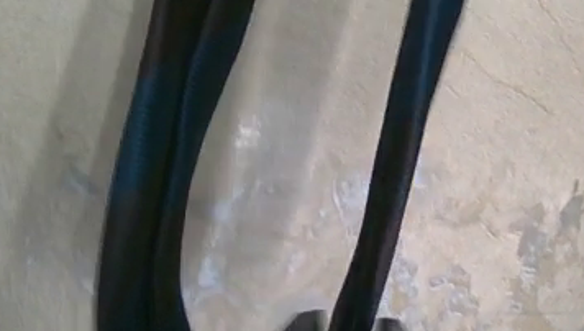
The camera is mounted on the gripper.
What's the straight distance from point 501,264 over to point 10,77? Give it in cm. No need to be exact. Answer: 18
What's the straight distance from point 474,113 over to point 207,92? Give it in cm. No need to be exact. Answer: 9
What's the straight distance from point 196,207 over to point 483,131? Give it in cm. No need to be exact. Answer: 10
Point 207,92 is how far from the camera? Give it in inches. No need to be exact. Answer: 7
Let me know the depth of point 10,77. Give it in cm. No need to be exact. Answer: 18
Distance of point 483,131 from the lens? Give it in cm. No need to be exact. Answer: 23
